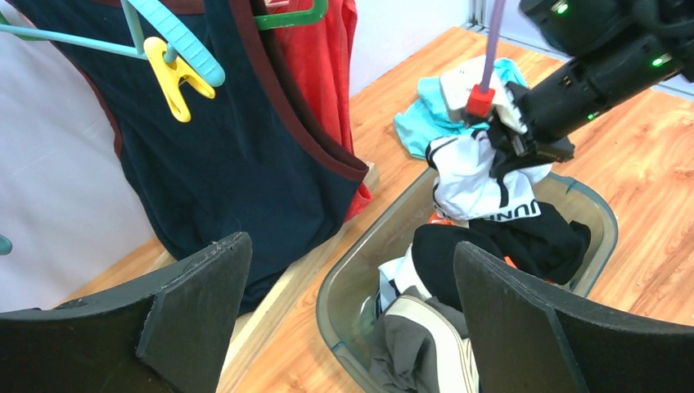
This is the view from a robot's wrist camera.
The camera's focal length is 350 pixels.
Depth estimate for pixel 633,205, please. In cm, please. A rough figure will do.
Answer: It's 51 cm away.
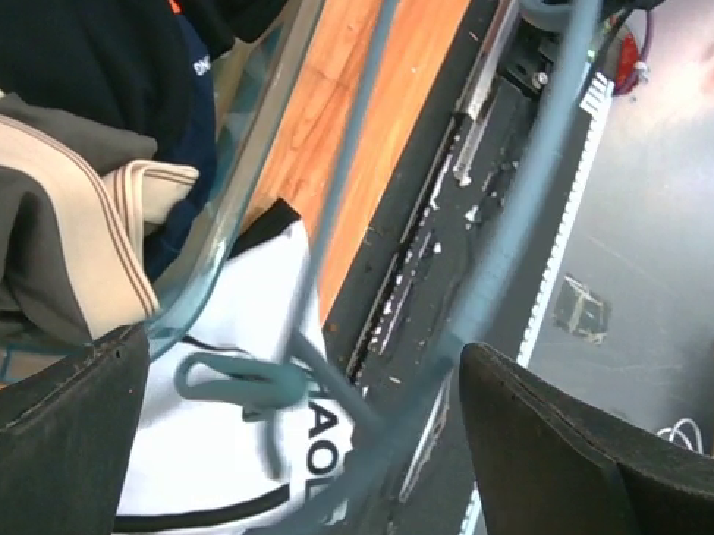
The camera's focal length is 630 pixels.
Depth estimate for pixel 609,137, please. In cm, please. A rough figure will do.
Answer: It's 59 cm away.
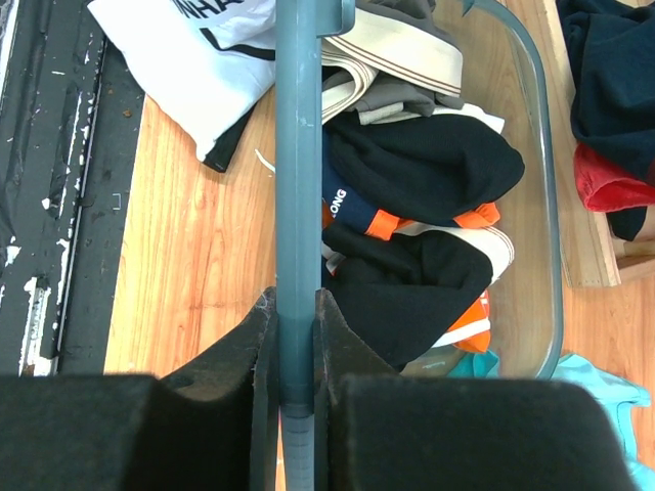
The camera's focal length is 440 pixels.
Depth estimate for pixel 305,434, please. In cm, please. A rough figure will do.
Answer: It's 12 cm away.
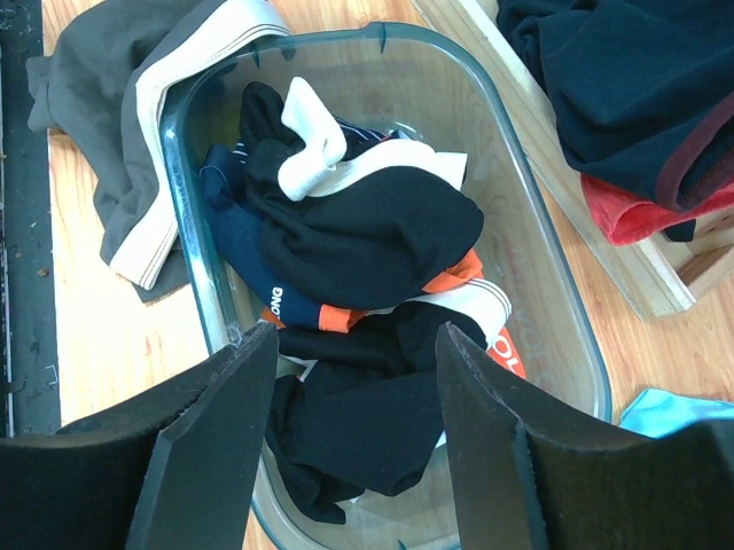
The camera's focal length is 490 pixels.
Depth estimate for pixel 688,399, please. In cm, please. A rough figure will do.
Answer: It's 42 cm away.
